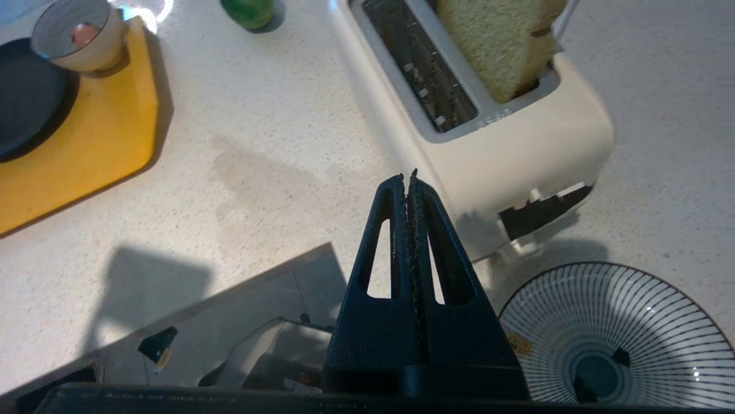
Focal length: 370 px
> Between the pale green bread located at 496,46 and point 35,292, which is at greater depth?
Point 35,292.
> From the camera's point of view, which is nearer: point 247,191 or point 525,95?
Point 525,95.
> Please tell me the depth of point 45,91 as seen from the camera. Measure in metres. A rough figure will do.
Roughly 0.53 metres.
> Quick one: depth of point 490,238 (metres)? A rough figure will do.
Roughly 0.24 metres.
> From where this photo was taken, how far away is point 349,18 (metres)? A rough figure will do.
Roughly 0.27 metres.
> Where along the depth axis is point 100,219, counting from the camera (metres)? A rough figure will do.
Roughly 0.46 metres.
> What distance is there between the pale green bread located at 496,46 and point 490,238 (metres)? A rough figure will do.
Roughly 0.12 metres.
